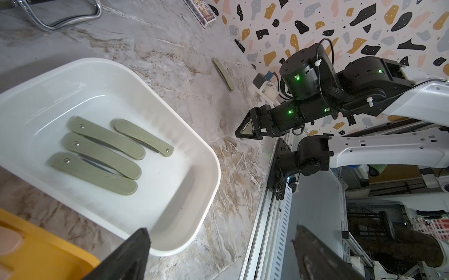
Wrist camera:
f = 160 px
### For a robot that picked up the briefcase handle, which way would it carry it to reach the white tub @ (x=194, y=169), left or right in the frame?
right

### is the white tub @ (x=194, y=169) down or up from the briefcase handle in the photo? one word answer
down

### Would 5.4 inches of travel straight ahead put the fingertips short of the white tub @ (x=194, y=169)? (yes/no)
Yes

